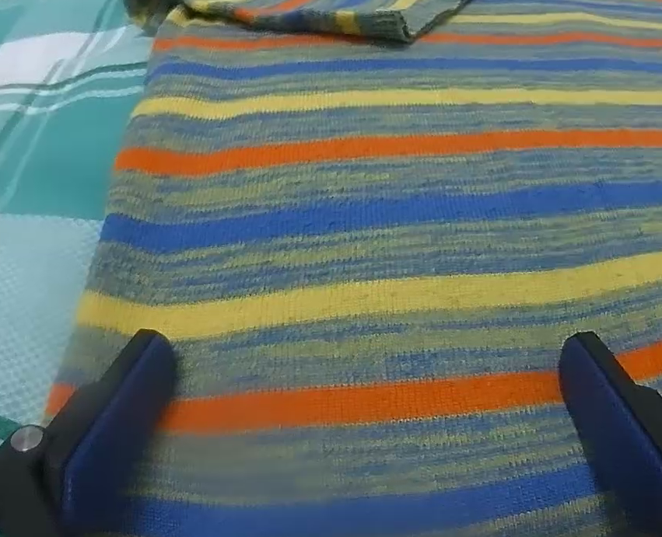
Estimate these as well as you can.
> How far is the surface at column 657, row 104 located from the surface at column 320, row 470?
0.19 metres.
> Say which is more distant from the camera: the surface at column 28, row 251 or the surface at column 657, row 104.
The surface at column 657, row 104.
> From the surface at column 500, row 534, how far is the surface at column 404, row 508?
0.02 metres.
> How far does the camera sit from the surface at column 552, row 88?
0.16 metres.
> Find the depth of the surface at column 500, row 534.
0.08 metres.
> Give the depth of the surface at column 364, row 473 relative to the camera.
0.09 metres.
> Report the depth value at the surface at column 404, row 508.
0.09 metres.
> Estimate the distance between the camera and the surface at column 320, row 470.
0.09 metres.
